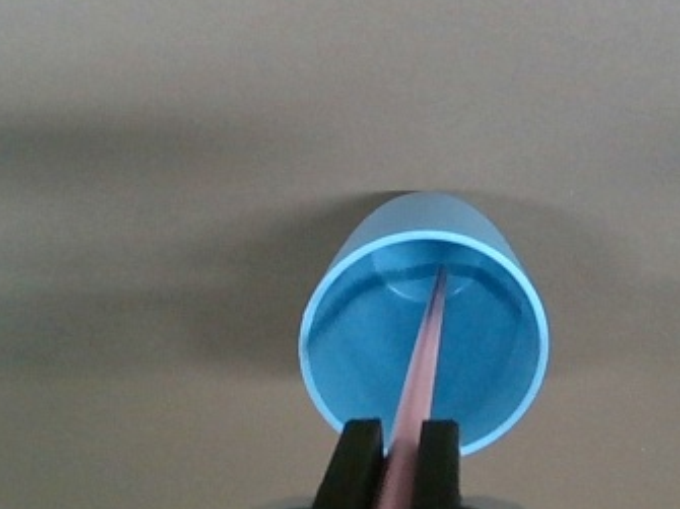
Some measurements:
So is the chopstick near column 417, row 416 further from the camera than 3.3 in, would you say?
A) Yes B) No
A) Yes
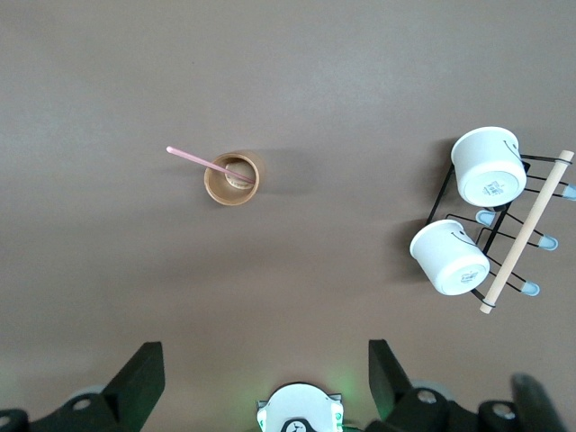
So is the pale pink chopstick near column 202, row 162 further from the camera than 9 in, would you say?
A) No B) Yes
B) Yes
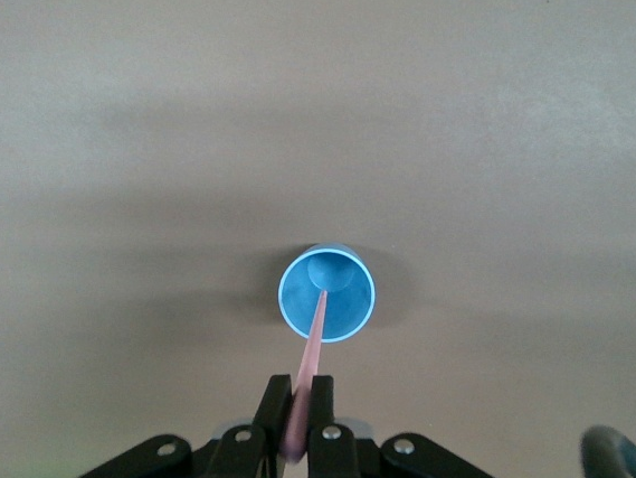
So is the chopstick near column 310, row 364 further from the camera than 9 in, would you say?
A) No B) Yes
A) No
